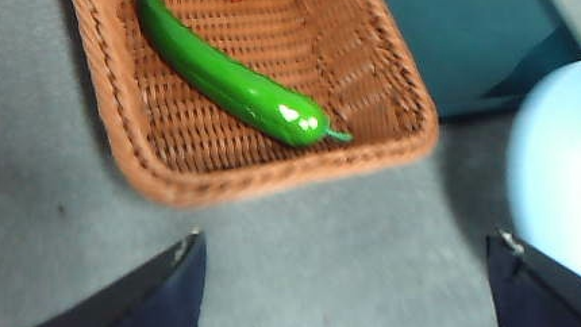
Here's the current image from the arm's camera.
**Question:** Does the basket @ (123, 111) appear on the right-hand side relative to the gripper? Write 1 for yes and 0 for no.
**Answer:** 0

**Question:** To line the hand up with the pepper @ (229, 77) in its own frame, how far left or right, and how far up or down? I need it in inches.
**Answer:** Left 2.8 in; down 1.1 in.

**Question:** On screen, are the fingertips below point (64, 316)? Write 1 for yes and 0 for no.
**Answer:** 0.

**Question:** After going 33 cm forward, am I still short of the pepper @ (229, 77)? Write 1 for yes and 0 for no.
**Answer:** 0

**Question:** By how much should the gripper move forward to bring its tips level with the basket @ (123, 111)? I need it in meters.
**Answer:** About 0.173 m.

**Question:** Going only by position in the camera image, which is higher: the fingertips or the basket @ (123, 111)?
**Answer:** The basket @ (123, 111).

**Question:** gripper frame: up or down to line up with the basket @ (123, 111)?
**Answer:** Down.

